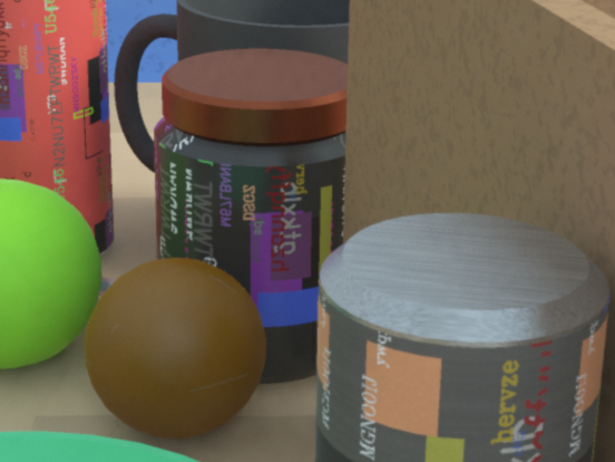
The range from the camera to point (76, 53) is 56 cm.
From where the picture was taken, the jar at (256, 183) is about 47 cm away.
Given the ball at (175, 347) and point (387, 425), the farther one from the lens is the ball at (175, 347).
